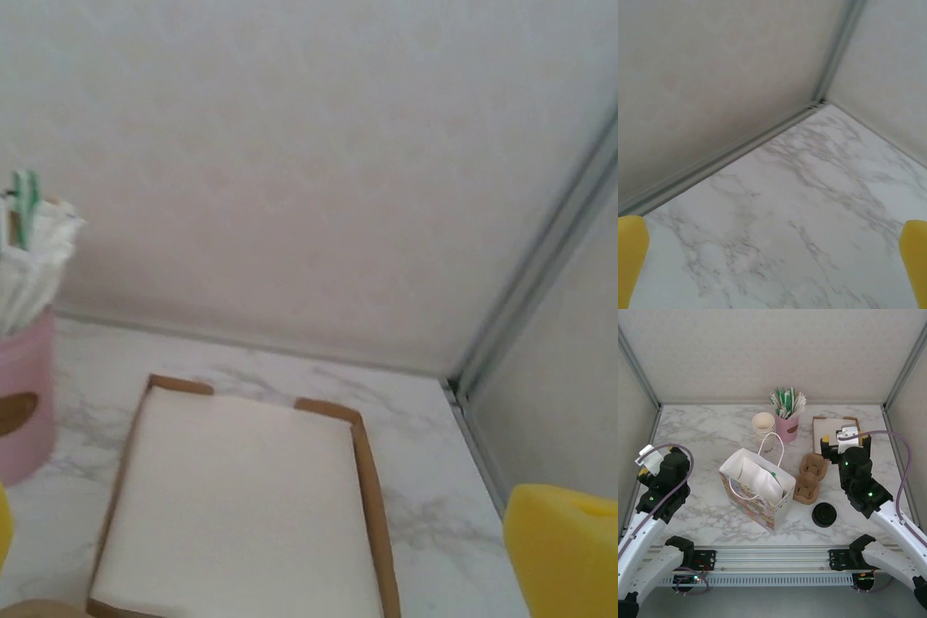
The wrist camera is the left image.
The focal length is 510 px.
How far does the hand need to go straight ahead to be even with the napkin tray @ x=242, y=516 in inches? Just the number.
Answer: 8.4
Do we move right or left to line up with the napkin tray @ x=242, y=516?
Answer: left
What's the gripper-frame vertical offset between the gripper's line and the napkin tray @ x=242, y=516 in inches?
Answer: 9.4 down
